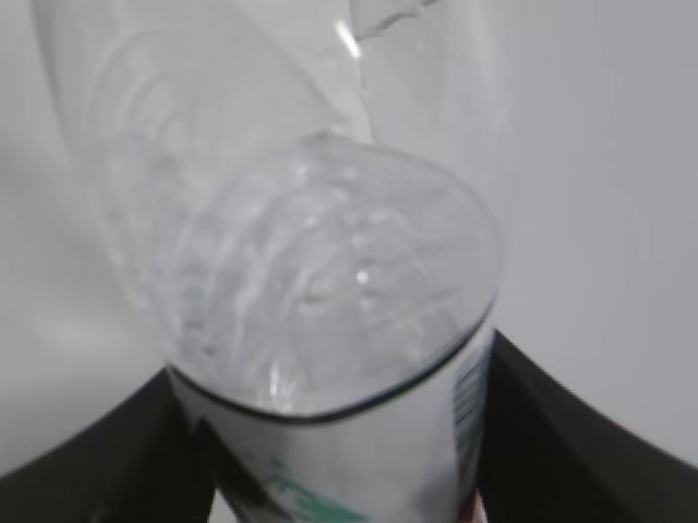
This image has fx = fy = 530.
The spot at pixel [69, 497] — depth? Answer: 0.062 m from the camera.
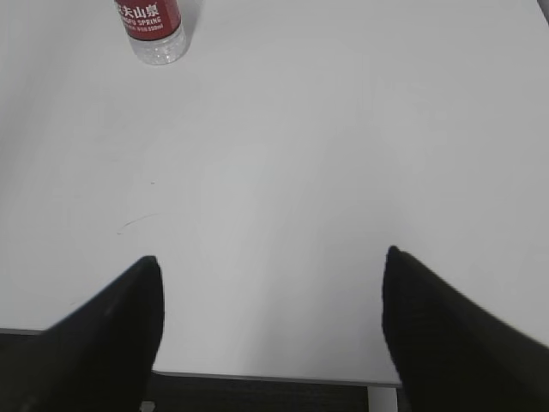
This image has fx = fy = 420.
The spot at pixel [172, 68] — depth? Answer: 0.490 m from the camera.
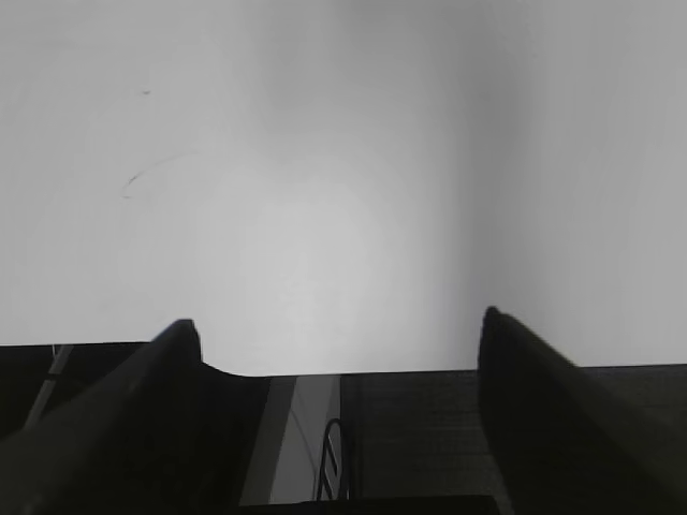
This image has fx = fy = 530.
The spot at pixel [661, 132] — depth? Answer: 0.281 m from the camera.
